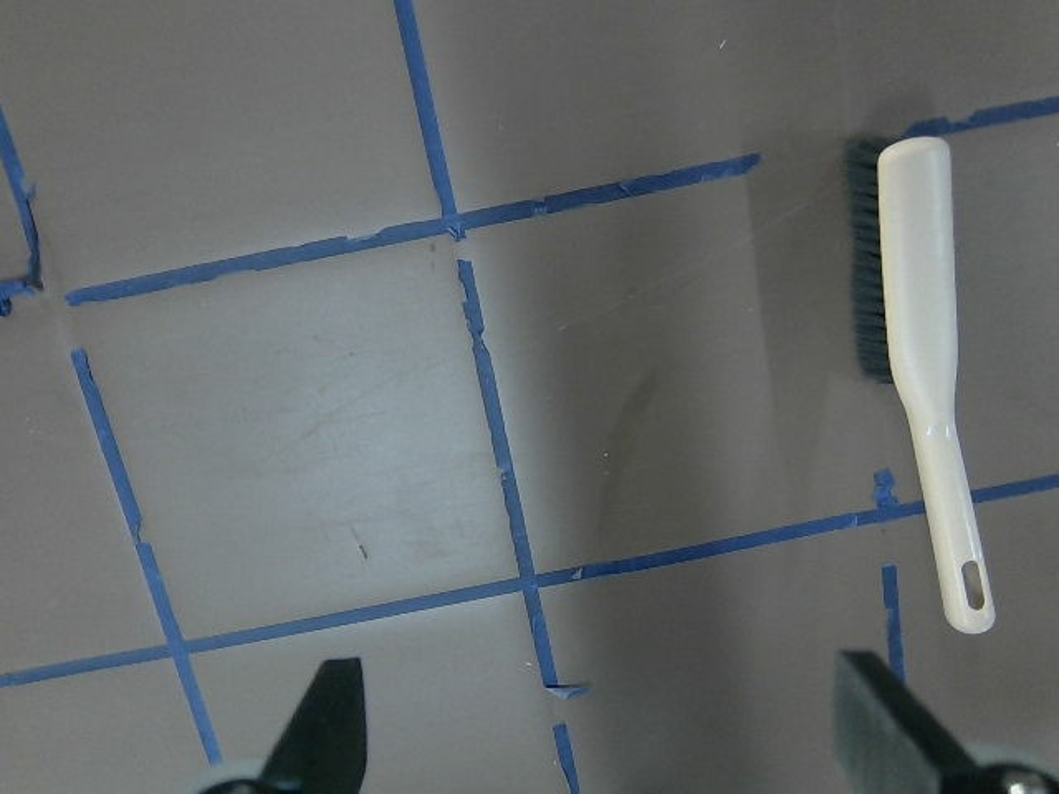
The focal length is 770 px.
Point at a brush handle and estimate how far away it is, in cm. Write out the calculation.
Position in the image: (914, 166)
Endpoints: (907, 139), (955, 628)
Size in pixels = sqrt((955 - 907)**2 + (628 - 139)**2) = 491 px
Real size ~ 28.3 cm
Depth = focal length * real size / size in pixels = 770 * 28.3 / 491 = 44.4 cm
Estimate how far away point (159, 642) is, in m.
0.519
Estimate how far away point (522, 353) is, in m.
0.477
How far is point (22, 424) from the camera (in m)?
0.478
